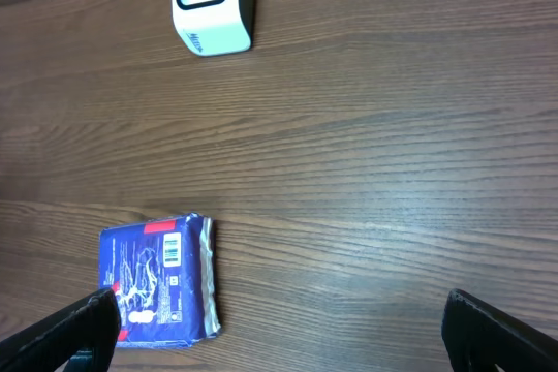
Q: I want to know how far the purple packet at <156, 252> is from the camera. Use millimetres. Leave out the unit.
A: 344
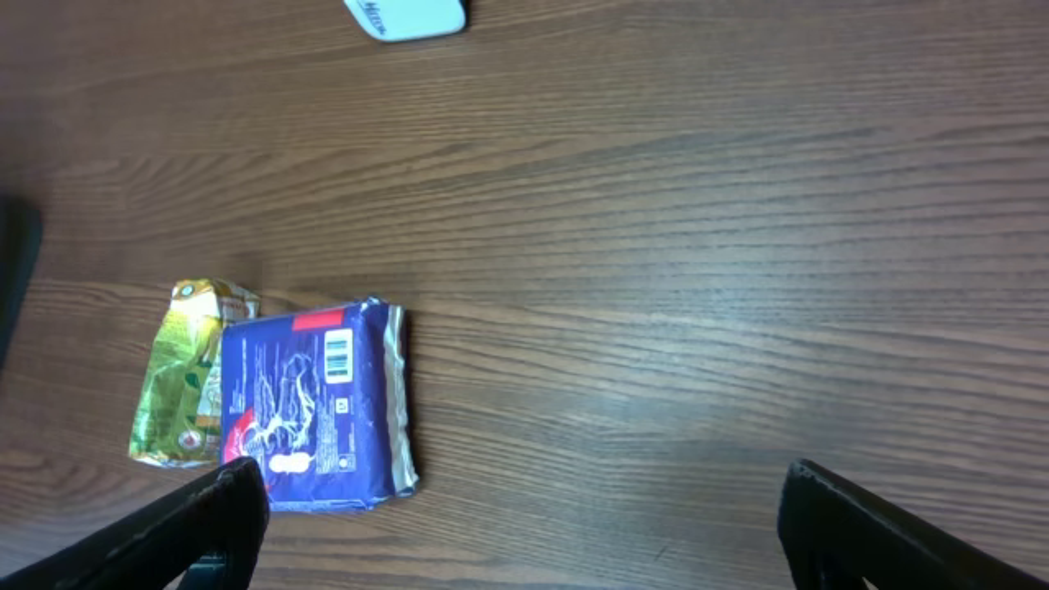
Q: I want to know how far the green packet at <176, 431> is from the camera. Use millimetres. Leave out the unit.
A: 382
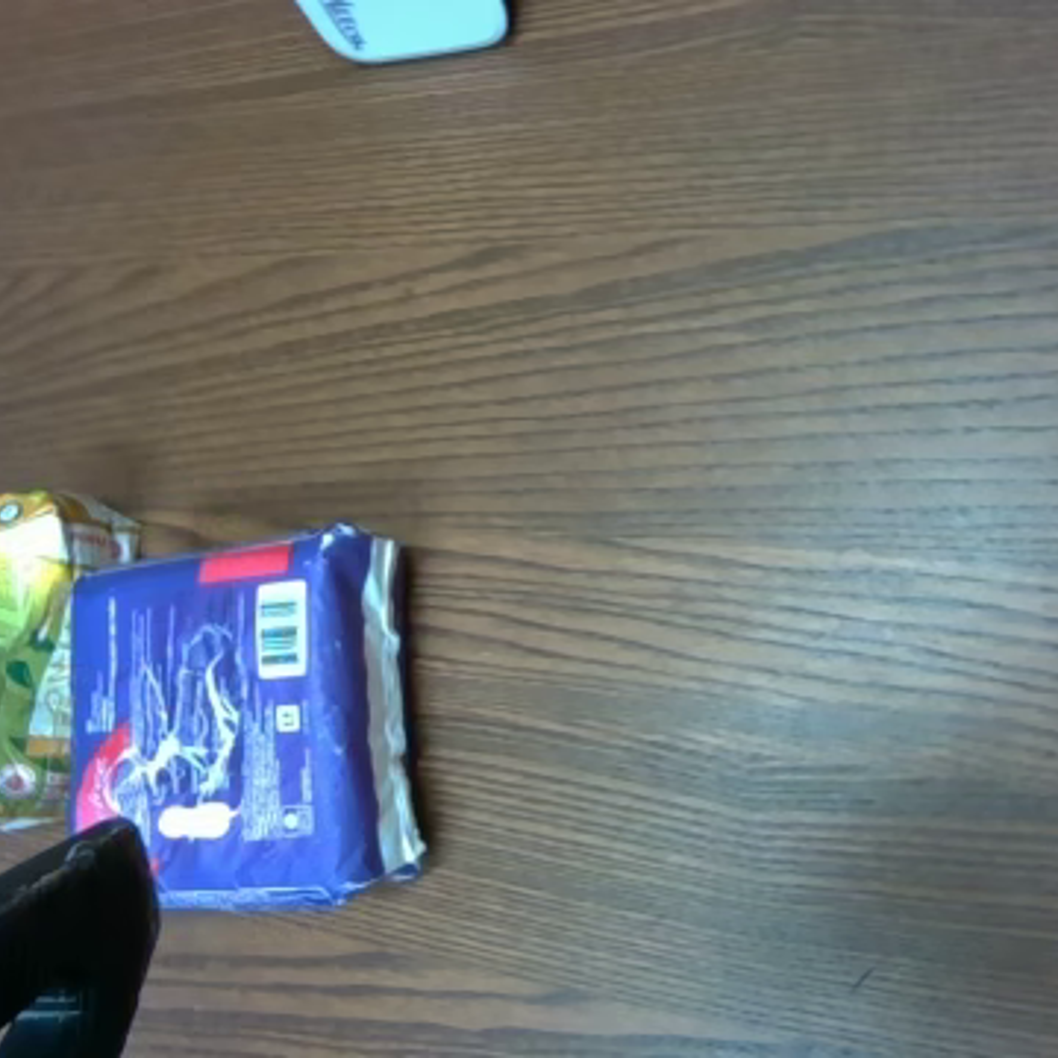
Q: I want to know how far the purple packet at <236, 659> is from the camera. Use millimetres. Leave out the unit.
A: 335
